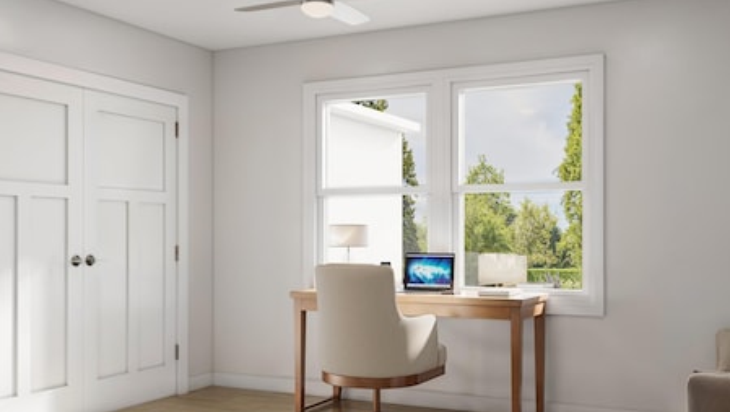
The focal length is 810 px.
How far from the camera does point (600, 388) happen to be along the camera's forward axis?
4.85 m

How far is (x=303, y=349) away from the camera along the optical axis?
206 inches

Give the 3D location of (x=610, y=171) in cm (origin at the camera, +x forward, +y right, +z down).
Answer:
(487, 148, -21)

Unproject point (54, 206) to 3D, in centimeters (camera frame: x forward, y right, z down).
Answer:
(499, -186, 0)

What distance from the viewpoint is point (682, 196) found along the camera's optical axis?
4681 millimetres

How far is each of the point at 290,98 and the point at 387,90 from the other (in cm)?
79

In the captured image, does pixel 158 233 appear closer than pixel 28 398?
No

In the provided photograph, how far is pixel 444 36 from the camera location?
5.41m

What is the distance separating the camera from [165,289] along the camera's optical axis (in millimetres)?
5809

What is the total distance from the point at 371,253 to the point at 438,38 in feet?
5.05

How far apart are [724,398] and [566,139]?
2503mm

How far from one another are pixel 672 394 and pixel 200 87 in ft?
12.9

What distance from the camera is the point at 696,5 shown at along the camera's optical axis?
15.3ft

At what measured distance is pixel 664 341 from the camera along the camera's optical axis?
4.69 metres

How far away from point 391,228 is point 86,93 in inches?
84.8

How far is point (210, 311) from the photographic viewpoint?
20.5 feet

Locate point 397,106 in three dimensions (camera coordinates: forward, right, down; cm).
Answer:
(566, 23, -68)

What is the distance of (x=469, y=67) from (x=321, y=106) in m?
1.15

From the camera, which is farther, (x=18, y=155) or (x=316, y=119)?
(x=316, y=119)

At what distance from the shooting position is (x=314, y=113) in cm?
586

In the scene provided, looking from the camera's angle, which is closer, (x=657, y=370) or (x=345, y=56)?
(x=657, y=370)
